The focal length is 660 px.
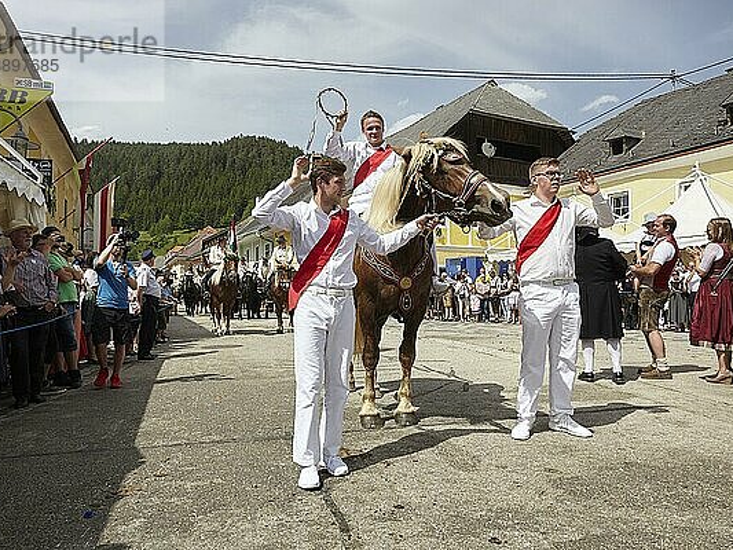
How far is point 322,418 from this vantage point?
4.34 metres

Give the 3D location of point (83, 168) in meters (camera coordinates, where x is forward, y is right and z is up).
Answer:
(12.60, -5.42, 2.04)

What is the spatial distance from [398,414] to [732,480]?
248 cm

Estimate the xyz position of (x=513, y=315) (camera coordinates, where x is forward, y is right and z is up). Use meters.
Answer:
(22.85, 5.12, -1.41)

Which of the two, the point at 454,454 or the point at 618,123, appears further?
the point at 618,123

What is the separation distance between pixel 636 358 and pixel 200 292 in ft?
78.1

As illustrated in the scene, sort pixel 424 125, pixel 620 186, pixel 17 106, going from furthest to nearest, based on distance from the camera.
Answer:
pixel 424 125, pixel 620 186, pixel 17 106

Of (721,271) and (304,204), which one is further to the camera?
(721,271)

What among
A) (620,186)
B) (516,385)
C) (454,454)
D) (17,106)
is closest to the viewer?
(454,454)

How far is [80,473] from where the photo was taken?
4295mm

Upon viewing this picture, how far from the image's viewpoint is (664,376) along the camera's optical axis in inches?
325

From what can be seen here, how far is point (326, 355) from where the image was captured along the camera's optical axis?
4205mm

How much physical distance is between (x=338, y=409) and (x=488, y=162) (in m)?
32.4

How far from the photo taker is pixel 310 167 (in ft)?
13.5

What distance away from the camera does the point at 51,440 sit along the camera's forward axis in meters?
5.26

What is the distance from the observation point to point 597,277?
8227 mm

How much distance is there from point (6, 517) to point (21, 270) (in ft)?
13.4

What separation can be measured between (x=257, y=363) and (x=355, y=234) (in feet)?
19.4

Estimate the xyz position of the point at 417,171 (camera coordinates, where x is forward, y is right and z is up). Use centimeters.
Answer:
(521, 40, 82)

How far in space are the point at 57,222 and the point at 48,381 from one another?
16.8m

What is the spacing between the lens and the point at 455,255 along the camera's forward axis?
114 ft

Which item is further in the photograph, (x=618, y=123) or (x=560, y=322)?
(x=618, y=123)

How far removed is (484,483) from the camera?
3.93m
